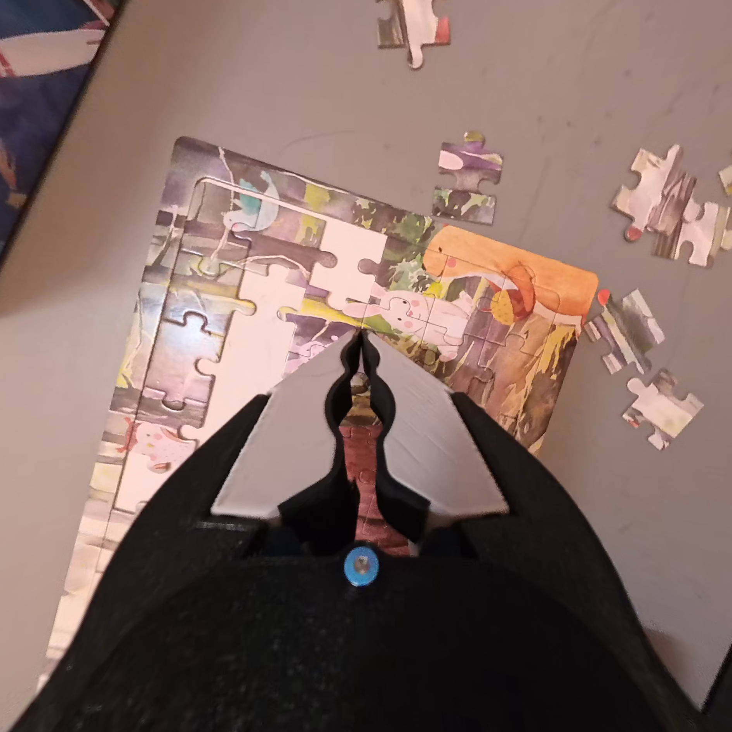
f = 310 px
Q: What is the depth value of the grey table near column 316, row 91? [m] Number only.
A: 0.146
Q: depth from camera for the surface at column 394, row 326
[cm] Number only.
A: 15.8
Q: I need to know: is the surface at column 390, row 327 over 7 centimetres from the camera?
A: Yes
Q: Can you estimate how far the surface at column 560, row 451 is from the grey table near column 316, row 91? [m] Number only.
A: 0.217
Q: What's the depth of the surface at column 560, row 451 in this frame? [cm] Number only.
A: 16.8
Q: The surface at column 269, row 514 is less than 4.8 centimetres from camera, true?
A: No
